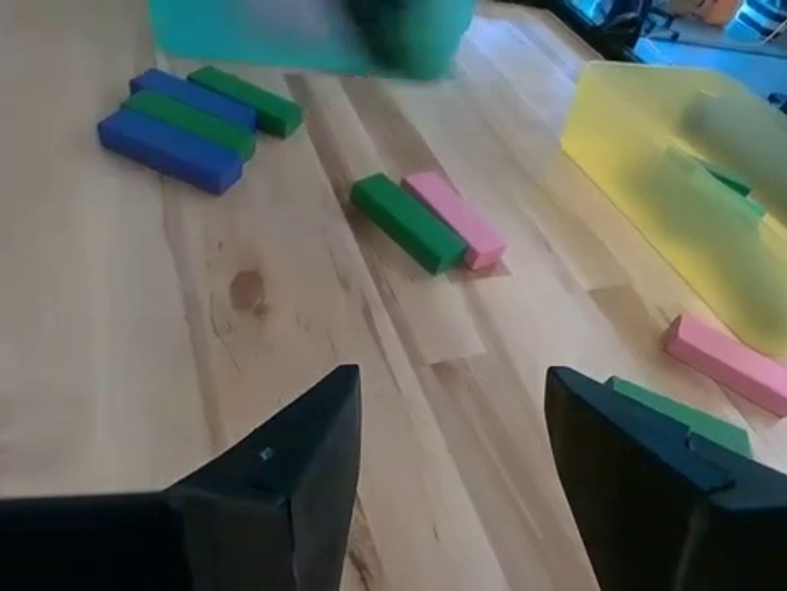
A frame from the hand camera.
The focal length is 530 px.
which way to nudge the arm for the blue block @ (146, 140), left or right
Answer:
Left.
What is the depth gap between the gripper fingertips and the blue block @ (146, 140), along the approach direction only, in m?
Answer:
0.209 m.
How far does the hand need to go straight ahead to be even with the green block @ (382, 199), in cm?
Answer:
21.9 cm.
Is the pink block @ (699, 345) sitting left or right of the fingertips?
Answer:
Right.
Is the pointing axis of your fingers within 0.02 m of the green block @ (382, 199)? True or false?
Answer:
False.
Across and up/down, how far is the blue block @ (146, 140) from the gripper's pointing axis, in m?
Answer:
0.161 m left and 0.033 m up.
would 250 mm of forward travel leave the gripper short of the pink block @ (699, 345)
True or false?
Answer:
False.
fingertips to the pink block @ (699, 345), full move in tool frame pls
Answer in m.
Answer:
0.148 m right, 0.076 m down and 0.175 m forward.
